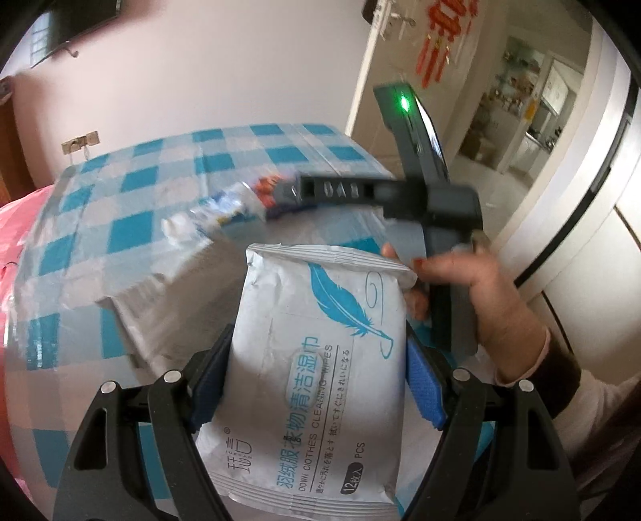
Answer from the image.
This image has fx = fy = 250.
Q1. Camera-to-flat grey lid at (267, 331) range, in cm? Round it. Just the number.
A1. no flat grey lid in view

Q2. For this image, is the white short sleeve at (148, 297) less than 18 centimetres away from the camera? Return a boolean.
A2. white short sleeve not found

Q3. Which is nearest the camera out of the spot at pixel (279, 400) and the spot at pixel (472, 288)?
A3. spot at pixel (279, 400)

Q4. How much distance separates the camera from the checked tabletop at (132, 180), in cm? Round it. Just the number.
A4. 26

